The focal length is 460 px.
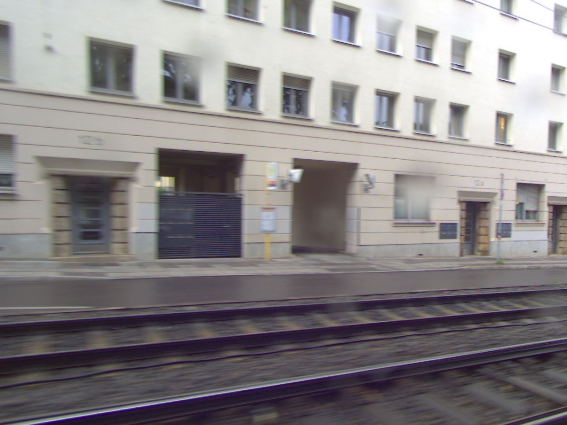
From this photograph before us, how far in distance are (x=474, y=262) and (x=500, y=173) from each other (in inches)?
161

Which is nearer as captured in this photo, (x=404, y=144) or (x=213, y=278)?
(x=213, y=278)

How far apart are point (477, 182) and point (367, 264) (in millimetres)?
8972

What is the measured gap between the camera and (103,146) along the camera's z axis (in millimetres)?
14718

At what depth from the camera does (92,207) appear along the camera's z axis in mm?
15302

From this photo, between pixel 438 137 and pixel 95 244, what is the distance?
569 inches

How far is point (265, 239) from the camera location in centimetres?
1659

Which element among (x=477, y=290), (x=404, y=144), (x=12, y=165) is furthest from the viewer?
(x=404, y=144)

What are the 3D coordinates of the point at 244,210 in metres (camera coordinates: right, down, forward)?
(-1.32, -0.06, 16.62)

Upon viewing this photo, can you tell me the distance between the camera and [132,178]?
1517cm

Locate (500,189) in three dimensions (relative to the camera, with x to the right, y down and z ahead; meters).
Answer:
(9.26, -0.95, 18.98)

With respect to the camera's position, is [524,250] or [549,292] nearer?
[549,292]

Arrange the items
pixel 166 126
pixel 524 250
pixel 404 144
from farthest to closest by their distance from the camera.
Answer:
1. pixel 524 250
2. pixel 404 144
3. pixel 166 126

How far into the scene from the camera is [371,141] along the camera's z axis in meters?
18.8

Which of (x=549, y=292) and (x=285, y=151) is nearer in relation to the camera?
(x=549, y=292)

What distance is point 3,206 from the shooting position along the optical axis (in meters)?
13.7

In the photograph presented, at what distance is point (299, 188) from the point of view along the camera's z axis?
24569 mm

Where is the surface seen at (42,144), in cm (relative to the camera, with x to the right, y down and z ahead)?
(-675, -181, 1408)

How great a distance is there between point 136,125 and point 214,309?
9.70 meters

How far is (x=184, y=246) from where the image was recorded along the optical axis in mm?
16004

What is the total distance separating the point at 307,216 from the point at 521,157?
1144 centimetres

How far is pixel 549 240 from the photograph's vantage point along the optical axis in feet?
82.3

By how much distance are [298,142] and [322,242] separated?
6.36 metres
